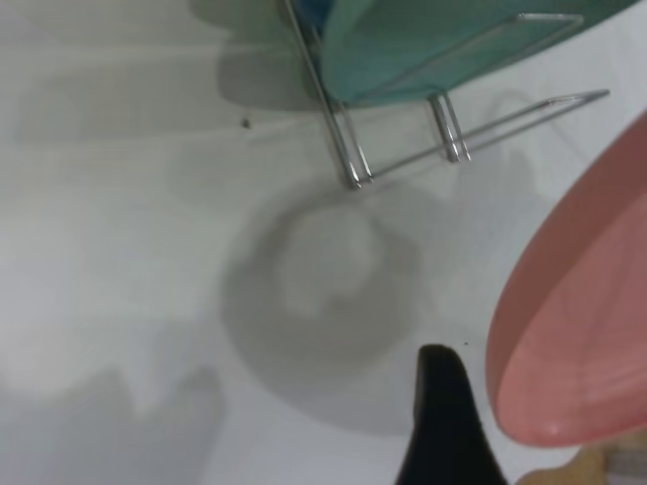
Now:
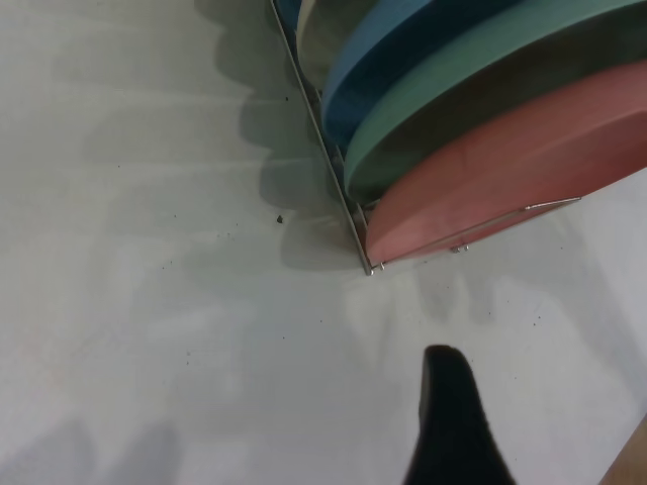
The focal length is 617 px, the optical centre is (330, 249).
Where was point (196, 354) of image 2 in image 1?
[146, 286]
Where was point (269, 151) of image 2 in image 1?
[229, 33]
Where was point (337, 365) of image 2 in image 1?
[318, 293]
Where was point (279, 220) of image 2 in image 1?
[245, 125]
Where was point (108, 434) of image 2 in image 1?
[39, 386]
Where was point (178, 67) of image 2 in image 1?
out of view
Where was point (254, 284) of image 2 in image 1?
[216, 201]
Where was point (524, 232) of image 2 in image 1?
[535, 134]
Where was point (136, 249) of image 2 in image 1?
[62, 160]
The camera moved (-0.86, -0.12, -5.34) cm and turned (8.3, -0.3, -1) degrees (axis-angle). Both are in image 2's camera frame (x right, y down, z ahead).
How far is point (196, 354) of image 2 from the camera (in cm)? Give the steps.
Match in image 1: (146, 286)
Lens distortion: small
Without the rotation = (146, 286) rotated by (-8.3, 0.3, 1) degrees = (145, 374)
Parallax in x = 145 - 196 = -51 px
Pixels from centre = 145 - 330 = -185 px
Depth = (focal length * move right - pixels from centre * move ahead) / parallax = (617 * (-0.86) - (-185) * (-5.34)) / (-51) = (-530.62 - 987.9) / (-51) = -1518.52 / (-51) = 29.8 cm
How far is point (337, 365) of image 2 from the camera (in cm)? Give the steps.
Match in image 1: (318, 293)
Lens distortion: small
Without the rotation = (318, 293) rotated by (-8.3, 0.3, 1) degrees = (319, 384)
Parallax in y = 384 - 365 = 19 px
Pixels from centre = 384 - 249 = 135 px
Depth = (focal length * move down - pixels from centre * move ahead) / parallax = (617 * (-0.12) - 135 * (-5.34)) / 19 = (-74.04 - (-720.9)) / 19 = 646.86 / 19 = 34.0 cm
